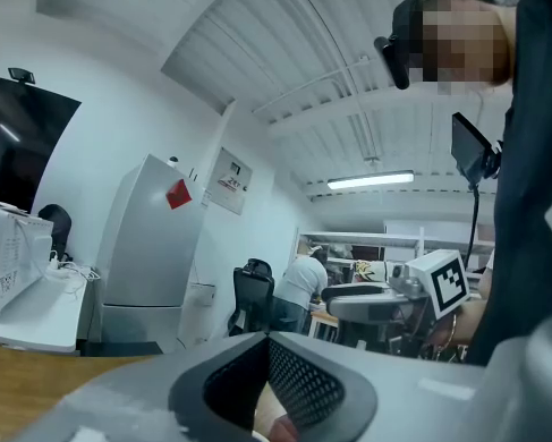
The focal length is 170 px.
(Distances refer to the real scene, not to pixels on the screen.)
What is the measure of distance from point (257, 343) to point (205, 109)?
7.228ft

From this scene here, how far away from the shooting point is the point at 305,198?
332.1cm

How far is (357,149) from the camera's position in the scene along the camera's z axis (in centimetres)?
224.6

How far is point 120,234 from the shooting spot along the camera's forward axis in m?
0.672

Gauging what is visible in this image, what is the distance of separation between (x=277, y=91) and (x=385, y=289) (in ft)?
6.975

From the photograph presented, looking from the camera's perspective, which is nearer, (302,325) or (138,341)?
(138,341)

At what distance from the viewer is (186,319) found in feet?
4.139

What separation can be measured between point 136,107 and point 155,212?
116.3 centimetres

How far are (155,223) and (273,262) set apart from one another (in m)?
1.869

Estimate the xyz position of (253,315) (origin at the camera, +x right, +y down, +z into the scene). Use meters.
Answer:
(-0.197, 0.863, 1.408)

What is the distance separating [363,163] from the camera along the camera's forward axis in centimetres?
248.3

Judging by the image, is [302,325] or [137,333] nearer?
[137,333]

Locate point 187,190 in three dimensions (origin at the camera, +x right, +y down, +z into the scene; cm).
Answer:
(-56.1, -20.5, 101.9)

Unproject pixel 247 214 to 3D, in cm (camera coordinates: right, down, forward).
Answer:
(-31.7, -7.3, 191.9)

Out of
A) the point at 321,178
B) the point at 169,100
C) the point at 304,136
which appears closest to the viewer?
the point at 169,100

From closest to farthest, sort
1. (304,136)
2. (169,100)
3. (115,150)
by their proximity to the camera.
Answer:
(115,150) → (169,100) → (304,136)

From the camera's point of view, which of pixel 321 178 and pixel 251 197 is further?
pixel 321 178

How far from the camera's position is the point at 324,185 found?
125.44 inches

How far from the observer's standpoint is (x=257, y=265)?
1457mm

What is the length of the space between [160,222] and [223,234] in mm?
818

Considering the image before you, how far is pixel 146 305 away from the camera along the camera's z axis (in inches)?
29.75

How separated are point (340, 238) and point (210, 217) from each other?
2.132 meters

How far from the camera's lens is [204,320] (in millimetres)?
1397
